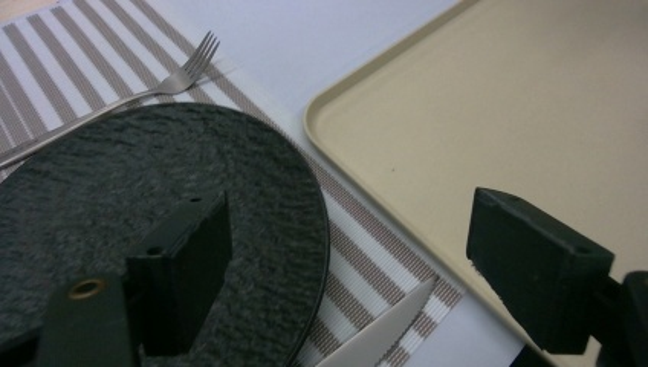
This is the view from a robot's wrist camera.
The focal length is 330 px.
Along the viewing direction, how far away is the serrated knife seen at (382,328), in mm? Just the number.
186
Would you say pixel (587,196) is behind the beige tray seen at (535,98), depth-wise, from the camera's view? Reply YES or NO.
NO
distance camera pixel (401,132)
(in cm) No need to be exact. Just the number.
25
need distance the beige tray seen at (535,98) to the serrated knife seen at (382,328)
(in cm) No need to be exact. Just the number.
22
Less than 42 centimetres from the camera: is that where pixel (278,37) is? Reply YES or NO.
YES
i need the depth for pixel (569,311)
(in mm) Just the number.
68
